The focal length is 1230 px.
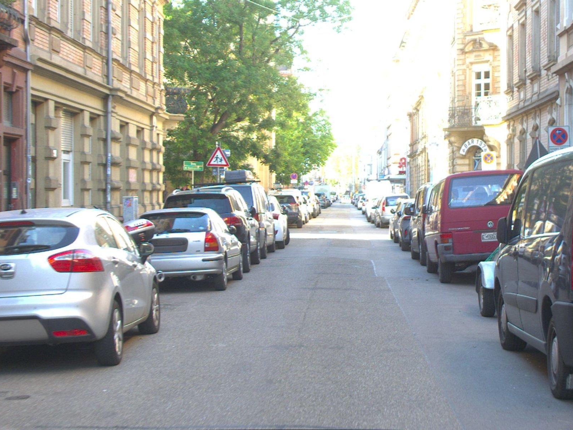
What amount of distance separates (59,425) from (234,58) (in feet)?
166

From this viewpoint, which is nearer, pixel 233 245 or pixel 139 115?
pixel 233 245

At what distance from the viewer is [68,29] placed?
27.1 metres

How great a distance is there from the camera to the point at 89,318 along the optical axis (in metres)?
10.7

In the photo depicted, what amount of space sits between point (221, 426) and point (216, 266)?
11343mm

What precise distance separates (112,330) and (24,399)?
55.8 inches

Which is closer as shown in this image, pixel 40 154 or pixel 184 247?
pixel 184 247

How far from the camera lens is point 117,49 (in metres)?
32.9

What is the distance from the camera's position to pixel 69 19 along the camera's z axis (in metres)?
28.4

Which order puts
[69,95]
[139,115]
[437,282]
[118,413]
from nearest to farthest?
[118,413], [437,282], [69,95], [139,115]

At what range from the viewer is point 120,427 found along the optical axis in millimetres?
8329

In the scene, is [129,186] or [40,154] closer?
[40,154]

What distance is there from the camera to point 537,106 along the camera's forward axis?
3621 centimetres

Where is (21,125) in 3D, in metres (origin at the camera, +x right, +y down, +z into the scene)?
(-5.27, -1.76, 24.44)

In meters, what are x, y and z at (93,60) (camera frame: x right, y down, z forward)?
(-4.73, -3.75, 30.03)

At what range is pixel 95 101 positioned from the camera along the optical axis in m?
30.6

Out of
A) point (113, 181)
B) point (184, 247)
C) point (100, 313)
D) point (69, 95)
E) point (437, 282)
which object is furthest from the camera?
point (113, 181)

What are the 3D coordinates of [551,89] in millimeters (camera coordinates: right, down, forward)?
(7493, -3521, 34682)

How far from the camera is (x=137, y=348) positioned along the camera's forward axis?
12585 millimetres

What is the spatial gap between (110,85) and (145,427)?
23.7 m

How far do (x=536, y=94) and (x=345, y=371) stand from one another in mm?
28167

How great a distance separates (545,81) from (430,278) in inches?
576

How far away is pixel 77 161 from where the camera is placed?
30.3 m
